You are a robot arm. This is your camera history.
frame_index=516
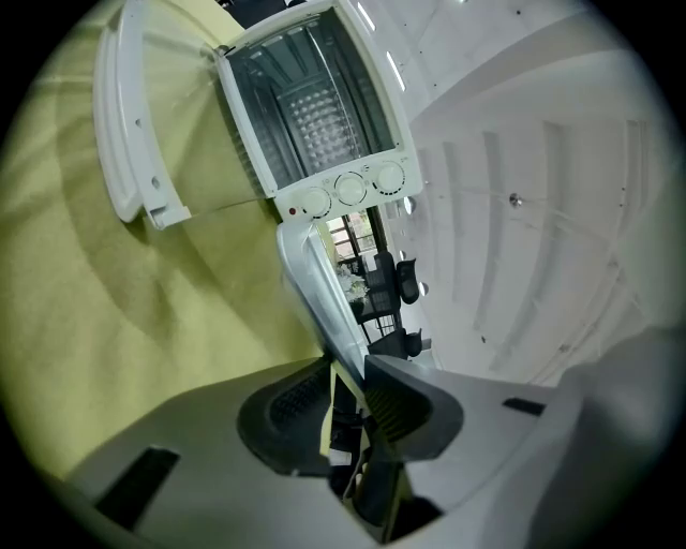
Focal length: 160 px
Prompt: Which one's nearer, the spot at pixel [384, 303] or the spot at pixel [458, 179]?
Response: The spot at pixel [384, 303].

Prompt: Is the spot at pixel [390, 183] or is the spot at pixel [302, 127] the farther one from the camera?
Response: The spot at pixel [302, 127].

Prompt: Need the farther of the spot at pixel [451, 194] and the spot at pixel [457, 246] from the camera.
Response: The spot at pixel [457, 246].

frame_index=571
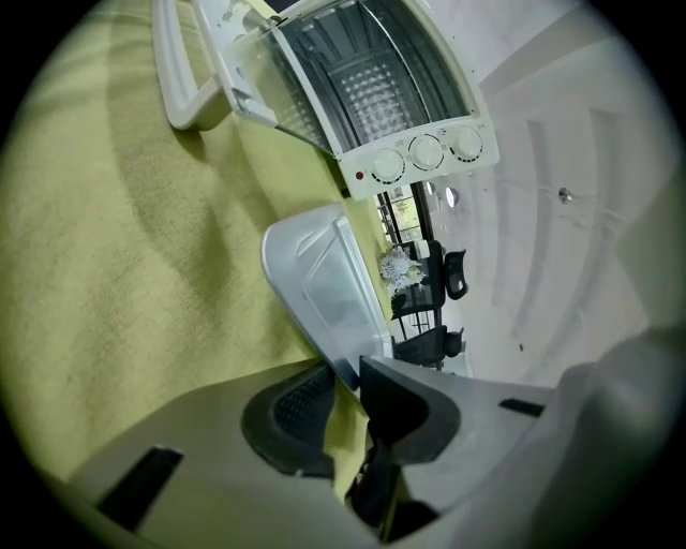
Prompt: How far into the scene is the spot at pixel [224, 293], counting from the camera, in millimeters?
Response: Roughly 78 mm.

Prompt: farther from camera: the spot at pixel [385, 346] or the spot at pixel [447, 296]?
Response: The spot at pixel [447, 296].

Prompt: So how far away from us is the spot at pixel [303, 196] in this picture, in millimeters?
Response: Roughly 169 mm.

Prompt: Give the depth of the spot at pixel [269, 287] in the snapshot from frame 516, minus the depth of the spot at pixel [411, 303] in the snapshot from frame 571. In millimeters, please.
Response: -822 mm.

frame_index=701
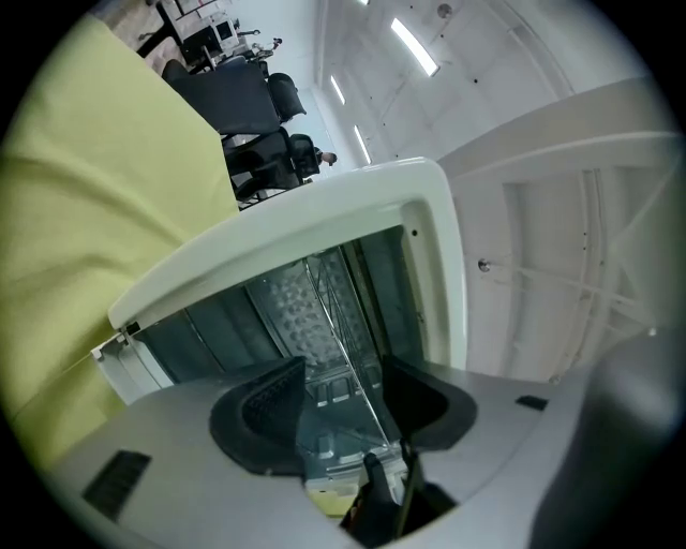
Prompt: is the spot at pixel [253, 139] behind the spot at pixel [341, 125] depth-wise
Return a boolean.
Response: False

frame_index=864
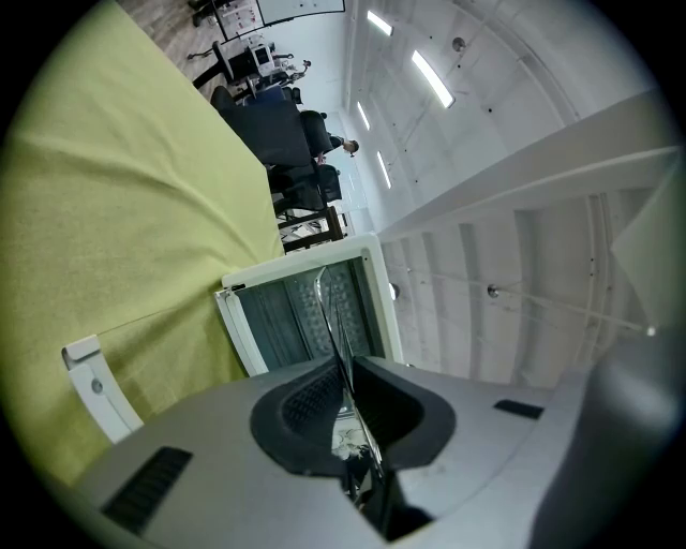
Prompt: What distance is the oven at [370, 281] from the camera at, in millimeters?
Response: Roughly 234 mm.

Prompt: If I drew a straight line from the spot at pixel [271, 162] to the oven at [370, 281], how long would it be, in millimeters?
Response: Roughly 921 mm.

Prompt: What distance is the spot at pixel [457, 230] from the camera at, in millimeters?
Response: Roughly 2969 mm.

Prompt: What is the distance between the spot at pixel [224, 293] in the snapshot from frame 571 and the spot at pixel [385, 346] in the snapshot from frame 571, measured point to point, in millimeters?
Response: Roughly 319 mm.

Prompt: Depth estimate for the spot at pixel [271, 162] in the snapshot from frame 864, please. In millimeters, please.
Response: Roughly 742 mm.

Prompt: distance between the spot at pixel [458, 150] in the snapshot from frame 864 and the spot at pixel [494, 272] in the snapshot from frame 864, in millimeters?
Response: Roughly 2320 mm.

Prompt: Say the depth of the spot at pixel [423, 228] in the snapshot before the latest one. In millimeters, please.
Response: Roughly 72 mm.

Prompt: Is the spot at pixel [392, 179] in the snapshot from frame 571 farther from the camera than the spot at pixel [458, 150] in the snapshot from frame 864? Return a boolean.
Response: False

